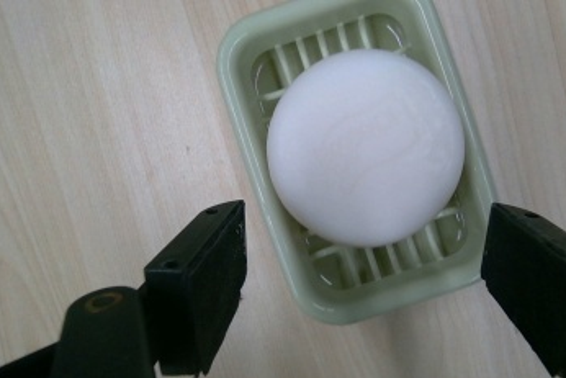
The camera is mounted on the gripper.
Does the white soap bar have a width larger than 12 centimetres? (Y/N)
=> N
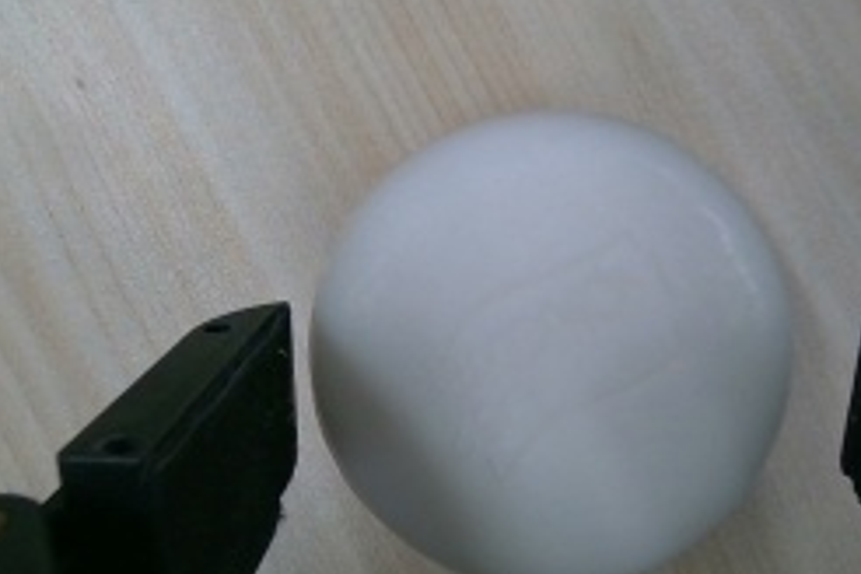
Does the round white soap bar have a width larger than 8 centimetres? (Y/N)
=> N
